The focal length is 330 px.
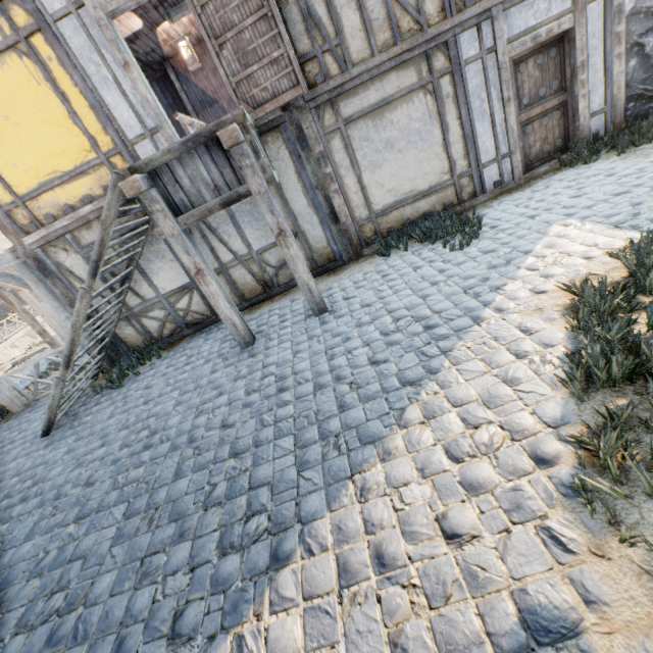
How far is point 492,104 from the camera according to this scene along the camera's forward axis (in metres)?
6.02

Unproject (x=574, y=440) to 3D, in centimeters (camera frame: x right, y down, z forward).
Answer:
(161, 74, 212)

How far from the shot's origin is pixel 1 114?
5.34 metres

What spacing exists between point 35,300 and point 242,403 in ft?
30.4

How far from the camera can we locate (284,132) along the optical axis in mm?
5824

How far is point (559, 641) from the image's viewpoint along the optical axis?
5.03 feet

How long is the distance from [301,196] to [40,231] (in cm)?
494

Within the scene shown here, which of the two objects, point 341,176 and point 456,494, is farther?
point 341,176

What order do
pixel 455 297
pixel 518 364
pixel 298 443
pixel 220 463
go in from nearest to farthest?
pixel 518 364 → pixel 298 443 → pixel 220 463 → pixel 455 297

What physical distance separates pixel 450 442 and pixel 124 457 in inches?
163

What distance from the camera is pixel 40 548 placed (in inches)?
140

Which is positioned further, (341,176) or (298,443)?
(341,176)

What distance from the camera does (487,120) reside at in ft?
20.2

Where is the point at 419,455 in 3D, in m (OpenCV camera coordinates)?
(0.75, 1.03, 2.61)

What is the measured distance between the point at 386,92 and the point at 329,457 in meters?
6.12

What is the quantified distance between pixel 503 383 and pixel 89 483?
5.03m

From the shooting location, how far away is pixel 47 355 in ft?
24.7

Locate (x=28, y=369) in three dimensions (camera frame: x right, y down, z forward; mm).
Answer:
(-10612, 1542, 11609)

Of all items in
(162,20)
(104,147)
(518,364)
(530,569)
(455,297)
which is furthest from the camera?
(162,20)

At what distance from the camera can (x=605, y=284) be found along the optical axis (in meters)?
2.88

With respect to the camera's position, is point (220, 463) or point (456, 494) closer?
point (456, 494)

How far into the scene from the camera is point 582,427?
2285 mm

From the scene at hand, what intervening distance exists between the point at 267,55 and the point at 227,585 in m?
6.71
